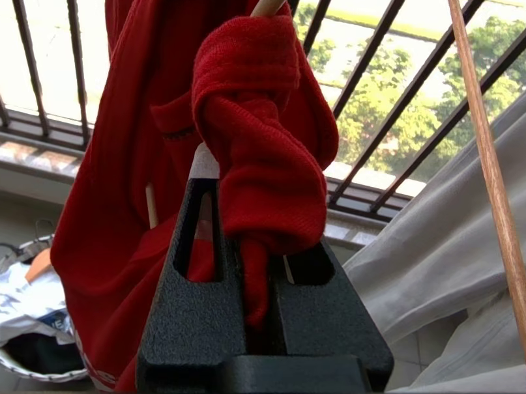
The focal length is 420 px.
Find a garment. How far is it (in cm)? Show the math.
Position in the image: (27, 306)
Opposite edges: (13, 264), (16, 336)
Apparent span = sqrt((16 - 13)**2 + (336 - 264)**2) = 72 px
Physical span ~ 16.3 cm
Depth = focal length * physical span / apparent span = 420 * 16.3 / 72 = 95.1 cm
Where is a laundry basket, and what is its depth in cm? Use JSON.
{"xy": [24, 253], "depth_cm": 103.6}
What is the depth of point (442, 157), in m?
1.073
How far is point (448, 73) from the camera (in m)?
0.892
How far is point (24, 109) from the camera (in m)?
1.205
